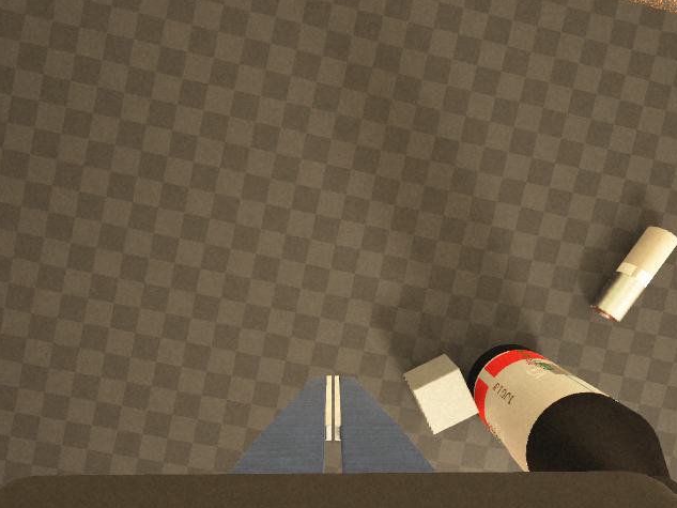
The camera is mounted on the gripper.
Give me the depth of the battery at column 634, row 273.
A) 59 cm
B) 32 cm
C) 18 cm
B)
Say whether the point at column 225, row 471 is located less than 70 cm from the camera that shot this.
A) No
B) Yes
B)
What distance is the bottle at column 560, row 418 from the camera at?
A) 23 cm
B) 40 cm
A)
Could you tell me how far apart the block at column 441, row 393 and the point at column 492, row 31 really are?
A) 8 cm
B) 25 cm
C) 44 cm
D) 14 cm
B)
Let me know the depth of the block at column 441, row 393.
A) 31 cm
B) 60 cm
A)
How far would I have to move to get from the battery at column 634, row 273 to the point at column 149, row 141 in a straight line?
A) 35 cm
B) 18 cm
A)
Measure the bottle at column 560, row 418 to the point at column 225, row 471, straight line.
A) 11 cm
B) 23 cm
B)
